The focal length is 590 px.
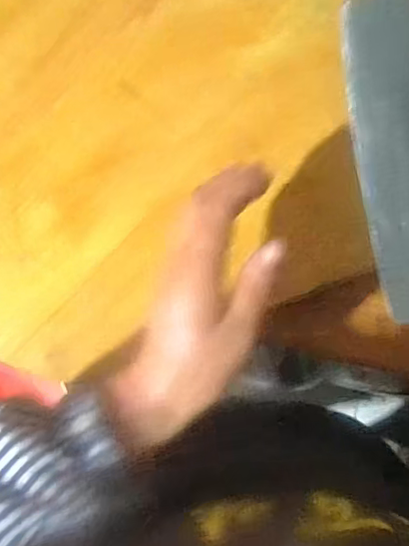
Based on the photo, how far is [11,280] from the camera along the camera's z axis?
410 mm

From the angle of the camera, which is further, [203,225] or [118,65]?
[118,65]

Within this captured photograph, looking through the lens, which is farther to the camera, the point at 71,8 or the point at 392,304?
the point at 71,8

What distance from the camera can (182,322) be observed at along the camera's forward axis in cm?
30.4

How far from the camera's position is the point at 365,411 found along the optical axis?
1064 mm

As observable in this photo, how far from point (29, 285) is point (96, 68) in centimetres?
16.6

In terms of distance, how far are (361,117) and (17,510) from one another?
0.259 meters

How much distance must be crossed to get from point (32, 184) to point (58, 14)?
12.8 centimetres

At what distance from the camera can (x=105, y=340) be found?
1.348ft

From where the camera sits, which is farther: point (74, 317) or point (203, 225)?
point (74, 317)

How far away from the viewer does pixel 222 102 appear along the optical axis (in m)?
0.440

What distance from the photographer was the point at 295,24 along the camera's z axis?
44.4 centimetres

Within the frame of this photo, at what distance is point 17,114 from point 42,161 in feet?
0.127

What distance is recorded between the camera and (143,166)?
42.9 cm

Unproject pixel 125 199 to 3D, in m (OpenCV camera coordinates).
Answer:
(-0.056, -0.052, 0.425)

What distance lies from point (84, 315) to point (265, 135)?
18.4cm

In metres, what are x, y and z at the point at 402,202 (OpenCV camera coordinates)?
(0.105, -0.037, 0.307)

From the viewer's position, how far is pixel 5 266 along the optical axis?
411 millimetres

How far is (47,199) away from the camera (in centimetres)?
42.4

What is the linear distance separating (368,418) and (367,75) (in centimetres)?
85.5

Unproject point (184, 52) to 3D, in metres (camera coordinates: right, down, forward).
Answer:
(-0.014, -0.163, 0.445)
